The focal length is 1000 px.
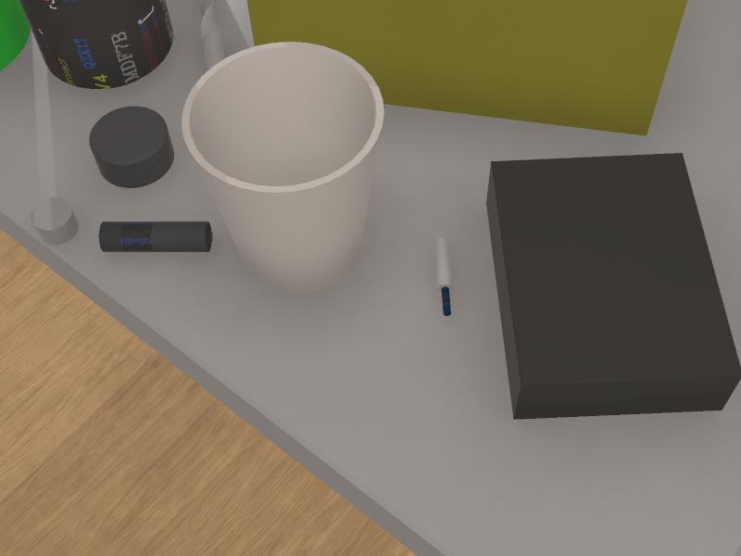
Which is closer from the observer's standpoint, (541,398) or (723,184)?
(541,398)

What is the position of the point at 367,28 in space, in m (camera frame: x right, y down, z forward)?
(-0.002, -0.119, 0.480)

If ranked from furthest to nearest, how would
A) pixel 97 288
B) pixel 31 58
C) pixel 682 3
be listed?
pixel 31 58, pixel 97 288, pixel 682 3

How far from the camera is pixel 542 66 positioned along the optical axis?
479 mm

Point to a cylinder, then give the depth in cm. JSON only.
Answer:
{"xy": [131, 146], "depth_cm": 48.3}

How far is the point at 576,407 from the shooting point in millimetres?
412

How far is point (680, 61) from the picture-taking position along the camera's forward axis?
533 mm

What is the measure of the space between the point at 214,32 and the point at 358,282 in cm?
17.2

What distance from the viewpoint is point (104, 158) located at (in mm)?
480

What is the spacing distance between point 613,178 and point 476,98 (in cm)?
9.2

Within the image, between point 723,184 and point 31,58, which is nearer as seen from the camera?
point 723,184

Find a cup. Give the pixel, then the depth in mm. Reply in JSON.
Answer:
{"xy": [284, 142], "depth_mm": 459}

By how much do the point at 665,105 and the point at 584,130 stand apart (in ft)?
0.151

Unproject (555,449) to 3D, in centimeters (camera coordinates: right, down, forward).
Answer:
(7.6, 7.1, 41.3)

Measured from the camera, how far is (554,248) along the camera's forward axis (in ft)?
1.406

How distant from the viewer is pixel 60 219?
470mm

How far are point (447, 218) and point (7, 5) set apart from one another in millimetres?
260

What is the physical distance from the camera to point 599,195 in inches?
17.46

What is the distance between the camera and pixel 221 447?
1.217 metres
